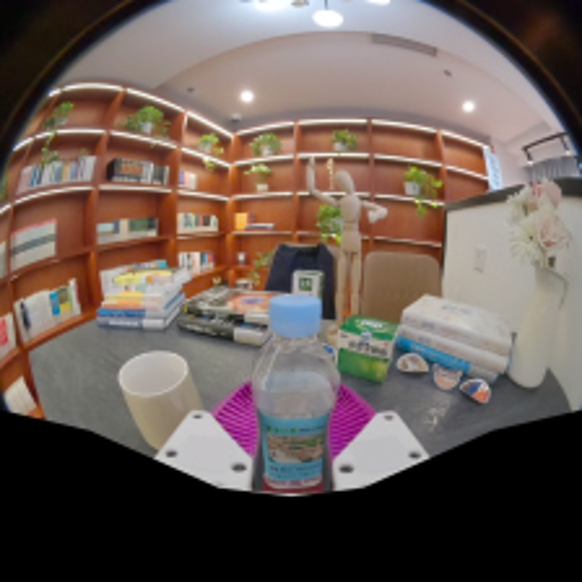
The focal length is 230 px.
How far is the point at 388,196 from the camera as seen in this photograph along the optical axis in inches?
76.03

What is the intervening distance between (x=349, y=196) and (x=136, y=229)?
1758mm

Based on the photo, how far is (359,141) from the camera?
6.409ft

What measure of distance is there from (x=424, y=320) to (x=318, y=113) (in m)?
2.49

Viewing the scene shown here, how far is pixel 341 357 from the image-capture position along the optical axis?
0.33 m

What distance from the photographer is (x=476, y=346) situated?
270mm

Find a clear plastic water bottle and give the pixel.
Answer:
(294, 391)

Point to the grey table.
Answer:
(92, 378)

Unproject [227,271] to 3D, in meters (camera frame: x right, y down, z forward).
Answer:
(-0.780, -0.218, 2.641)

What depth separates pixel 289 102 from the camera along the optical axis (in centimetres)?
175.6

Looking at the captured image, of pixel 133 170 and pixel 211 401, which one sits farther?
pixel 133 170

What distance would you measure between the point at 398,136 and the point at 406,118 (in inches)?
10.29

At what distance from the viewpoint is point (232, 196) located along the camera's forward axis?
238.9 centimetres

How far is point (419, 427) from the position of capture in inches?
8.06

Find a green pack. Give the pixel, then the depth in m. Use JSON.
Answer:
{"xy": [370, 344], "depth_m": 0.299}

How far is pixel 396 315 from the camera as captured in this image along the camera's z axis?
93.6 centimetres

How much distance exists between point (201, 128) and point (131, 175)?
1136 mm

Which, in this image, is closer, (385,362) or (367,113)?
(385,362)

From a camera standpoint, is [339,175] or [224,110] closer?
[339,175]

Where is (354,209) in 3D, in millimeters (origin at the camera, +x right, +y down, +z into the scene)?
(108, -141, 369)

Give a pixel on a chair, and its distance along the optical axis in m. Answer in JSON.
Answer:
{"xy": [396, 281], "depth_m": 0.938}

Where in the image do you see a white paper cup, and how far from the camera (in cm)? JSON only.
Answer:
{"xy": [157, 396], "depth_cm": 14.9}
